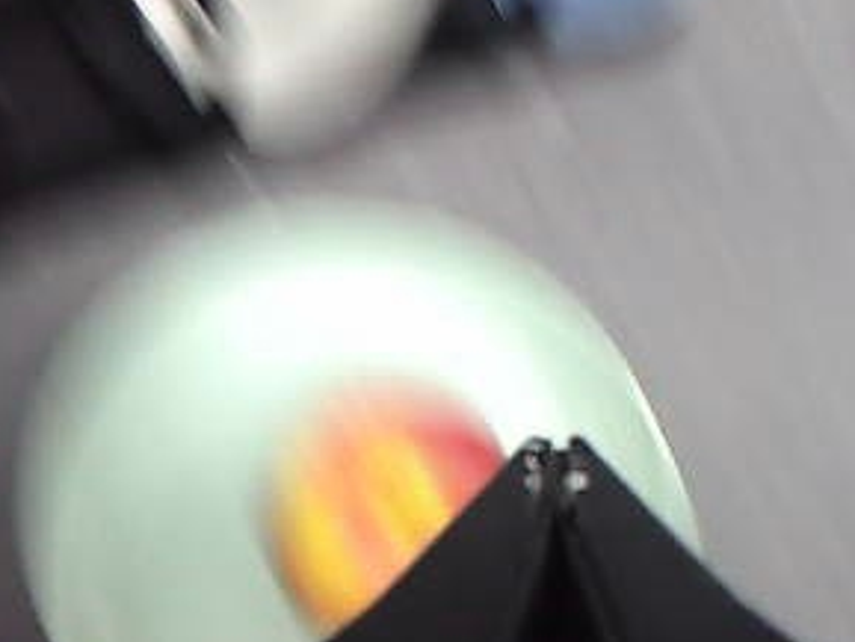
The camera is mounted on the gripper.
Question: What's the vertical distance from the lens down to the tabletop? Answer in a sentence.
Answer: The camera is 0.414 metres above the tabletop.

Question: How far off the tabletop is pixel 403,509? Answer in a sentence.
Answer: Pixel 403,509 is 0.070 metres above the tabletop.

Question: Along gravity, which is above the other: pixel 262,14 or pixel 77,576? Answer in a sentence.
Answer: Of pixel 262,14 and pixel 77,576, pixel 262,14 is higher.

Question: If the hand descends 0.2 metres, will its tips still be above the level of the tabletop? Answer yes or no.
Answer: Yes

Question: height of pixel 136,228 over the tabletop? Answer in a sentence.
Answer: Relative to the tabletop, the height of pixel 136,228 is 0.000 metres.

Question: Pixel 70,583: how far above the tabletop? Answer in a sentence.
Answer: Measured up from the tabletop, pixel 70,583 is at 0.020 metres.

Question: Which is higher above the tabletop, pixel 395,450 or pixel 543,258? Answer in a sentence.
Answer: Of pixel 395,450 and pixel 543,258, pixel 395,450 is higher.

